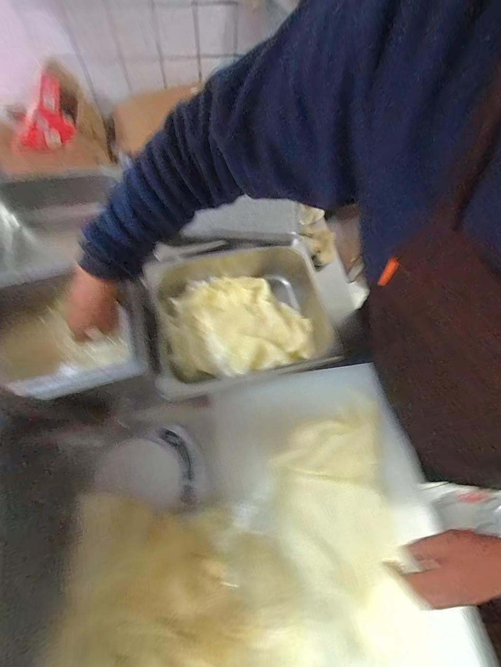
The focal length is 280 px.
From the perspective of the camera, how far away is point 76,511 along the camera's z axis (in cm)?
40.9

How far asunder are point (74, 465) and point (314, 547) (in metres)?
0.41

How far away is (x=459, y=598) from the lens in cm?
34.7

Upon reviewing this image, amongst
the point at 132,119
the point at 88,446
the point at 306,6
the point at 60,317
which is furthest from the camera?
the point at 132,119

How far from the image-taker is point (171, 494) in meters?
0.47

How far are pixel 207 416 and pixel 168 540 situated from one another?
7.99 inches

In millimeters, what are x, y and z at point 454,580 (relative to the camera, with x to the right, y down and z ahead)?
(250, 302, 348)

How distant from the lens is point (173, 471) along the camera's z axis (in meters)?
0.49

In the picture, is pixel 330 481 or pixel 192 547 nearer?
pixel 192 547

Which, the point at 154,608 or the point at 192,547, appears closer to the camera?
the point at 154,608

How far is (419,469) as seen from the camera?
528mm

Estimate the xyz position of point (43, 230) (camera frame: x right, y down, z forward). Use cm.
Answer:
(-52.2, -26.1, 71.6)

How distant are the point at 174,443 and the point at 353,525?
341 mm

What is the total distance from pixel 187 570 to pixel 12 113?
5.307 feet

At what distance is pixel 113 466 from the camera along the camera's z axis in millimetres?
470

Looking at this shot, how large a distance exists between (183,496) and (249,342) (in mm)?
282

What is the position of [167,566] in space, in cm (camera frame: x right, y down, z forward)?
(-11.1, 31.2, 38.0)

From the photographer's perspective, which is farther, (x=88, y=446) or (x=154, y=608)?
(x=88, y=446)

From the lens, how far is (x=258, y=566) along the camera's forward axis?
17.16 inches

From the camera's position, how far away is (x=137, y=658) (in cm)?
33.9

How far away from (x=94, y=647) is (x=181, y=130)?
23.39 inches

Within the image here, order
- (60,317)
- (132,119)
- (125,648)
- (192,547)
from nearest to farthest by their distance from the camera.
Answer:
(125,648), (192,547), (60,317), (132,119)

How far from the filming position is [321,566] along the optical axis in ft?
1.51
